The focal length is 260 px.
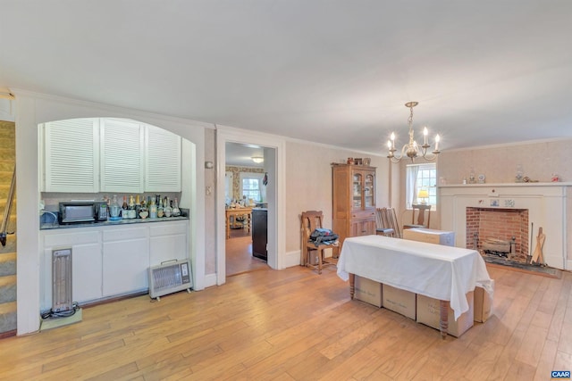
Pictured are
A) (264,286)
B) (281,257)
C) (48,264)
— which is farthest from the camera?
(281,257)

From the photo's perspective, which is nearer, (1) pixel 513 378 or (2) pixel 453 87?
(1) pixel 513 378

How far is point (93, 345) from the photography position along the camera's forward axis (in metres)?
2.24

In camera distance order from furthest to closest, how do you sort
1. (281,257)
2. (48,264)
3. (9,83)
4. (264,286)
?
(281,257), (264,286), (48,264), (9,83)

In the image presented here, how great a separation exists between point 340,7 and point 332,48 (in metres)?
0.37

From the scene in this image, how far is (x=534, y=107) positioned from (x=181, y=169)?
4483 millimetres

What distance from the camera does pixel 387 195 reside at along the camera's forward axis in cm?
649

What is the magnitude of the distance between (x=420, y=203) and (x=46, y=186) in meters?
6.95

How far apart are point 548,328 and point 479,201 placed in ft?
10.3

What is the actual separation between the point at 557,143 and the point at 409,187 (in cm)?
275

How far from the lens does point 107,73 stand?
2006mm

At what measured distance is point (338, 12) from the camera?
1320 millimetres

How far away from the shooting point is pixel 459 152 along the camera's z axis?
5.50m

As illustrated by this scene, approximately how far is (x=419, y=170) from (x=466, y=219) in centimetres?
164

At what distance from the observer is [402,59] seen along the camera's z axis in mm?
1779

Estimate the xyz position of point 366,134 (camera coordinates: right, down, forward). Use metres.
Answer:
(1.29, -0.90, 4.11)

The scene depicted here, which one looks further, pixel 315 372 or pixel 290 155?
pixel 290 155

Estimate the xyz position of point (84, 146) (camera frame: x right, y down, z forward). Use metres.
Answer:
(-2.47, -0.54, 3.16)

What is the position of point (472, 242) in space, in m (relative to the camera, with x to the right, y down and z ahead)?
(3.85, 1.07, 5.32)

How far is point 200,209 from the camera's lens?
348cm

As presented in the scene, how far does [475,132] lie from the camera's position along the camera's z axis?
13.1 feet

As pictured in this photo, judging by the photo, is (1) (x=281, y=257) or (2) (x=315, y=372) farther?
(1) (x=281, y=257)

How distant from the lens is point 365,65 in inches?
73.5
